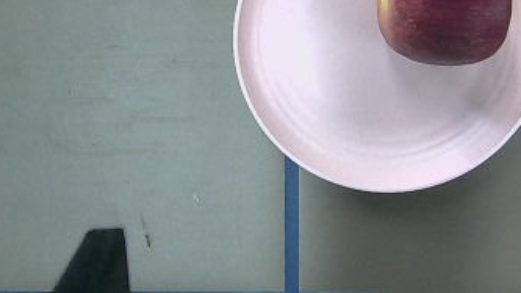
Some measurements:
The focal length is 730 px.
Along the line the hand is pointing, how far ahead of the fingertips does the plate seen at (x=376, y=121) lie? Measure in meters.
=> 0.320 m more.
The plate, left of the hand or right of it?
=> Right.
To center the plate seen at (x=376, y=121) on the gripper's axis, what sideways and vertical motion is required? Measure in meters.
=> Go 0.036 m to the right and 0.064 m down.
